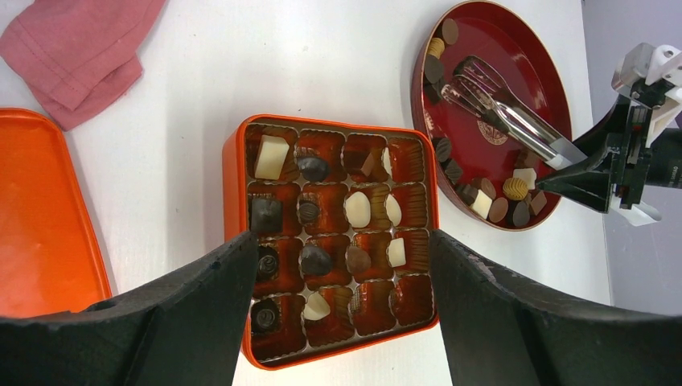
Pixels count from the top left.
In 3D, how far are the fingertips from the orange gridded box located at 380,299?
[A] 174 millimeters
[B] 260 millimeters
[A]
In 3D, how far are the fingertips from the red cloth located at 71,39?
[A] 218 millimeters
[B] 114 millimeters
[A]
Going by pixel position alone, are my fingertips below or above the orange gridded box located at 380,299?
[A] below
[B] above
[B]
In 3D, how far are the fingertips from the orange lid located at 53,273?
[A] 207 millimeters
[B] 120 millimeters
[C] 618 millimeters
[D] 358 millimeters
[A]
